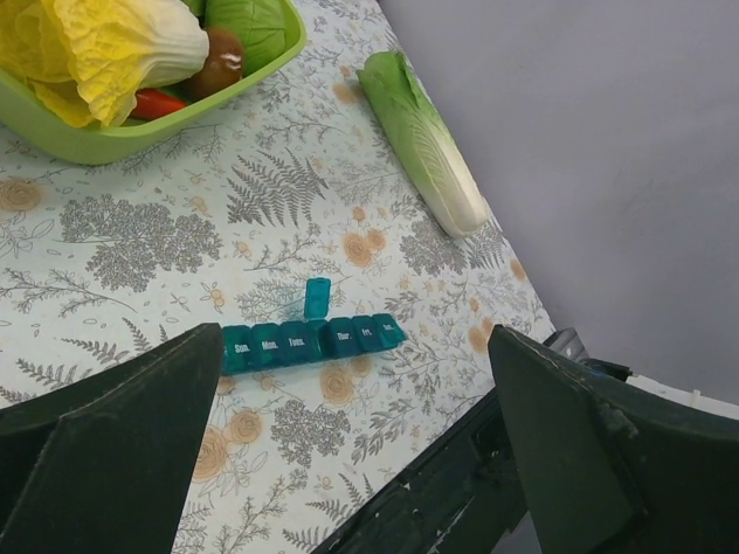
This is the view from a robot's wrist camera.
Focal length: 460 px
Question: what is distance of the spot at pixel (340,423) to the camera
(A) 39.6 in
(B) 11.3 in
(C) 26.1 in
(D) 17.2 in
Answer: (D) 17.2 in

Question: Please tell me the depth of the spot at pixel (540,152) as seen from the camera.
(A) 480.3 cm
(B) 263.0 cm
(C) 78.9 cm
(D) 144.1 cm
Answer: (C) 78.9 cm

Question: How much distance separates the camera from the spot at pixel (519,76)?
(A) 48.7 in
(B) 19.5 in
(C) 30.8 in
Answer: (C) 30.8 in

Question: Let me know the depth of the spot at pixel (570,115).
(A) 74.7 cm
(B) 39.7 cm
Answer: (A) 74.7 cm

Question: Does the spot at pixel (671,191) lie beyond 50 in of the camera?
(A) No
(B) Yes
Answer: (A) No

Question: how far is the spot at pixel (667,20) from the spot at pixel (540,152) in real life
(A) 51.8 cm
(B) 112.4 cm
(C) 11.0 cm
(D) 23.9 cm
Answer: (D) 23.9 cm

